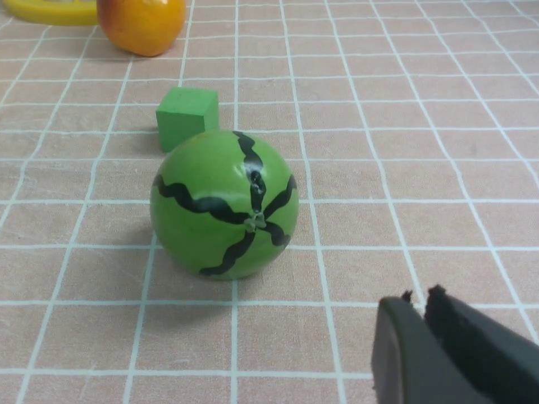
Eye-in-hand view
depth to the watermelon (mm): 227
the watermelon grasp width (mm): 72
